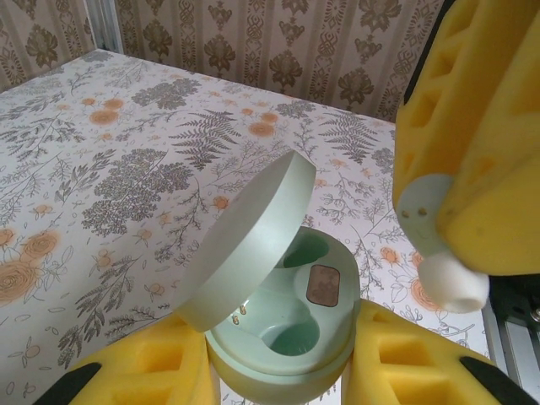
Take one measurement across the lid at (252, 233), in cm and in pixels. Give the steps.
Real size ≈ 4.8 cm
Edges: (186, 320), (308, 162)
Size in pixels = √((308 - 186)² + (320 - 162)²) = 200 px
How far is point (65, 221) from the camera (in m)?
0.35
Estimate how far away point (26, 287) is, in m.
0.29
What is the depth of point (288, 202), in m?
0.07
